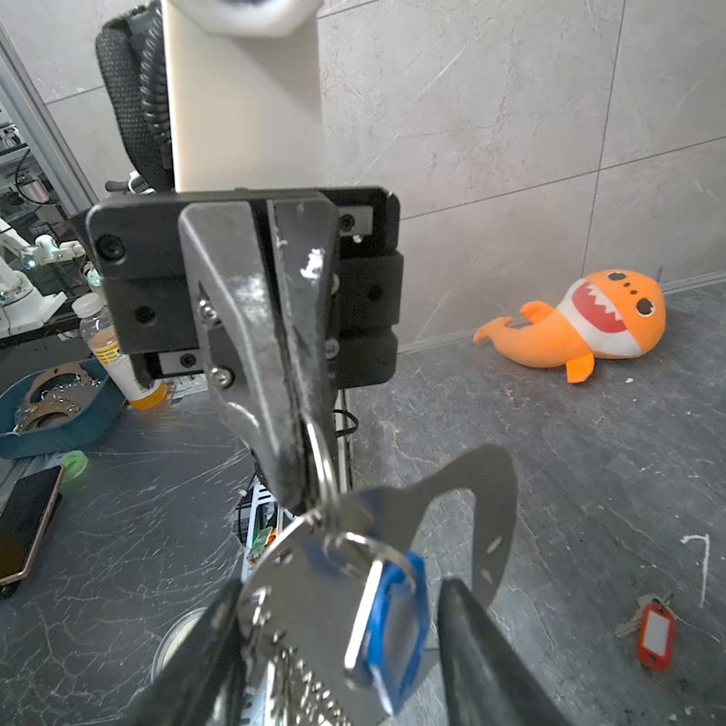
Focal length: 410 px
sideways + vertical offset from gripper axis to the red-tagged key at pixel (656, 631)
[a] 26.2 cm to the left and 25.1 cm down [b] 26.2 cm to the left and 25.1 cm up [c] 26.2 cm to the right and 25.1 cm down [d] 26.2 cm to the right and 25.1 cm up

c

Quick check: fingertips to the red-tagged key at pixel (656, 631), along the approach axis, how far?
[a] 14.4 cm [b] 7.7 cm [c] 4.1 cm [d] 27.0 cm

a

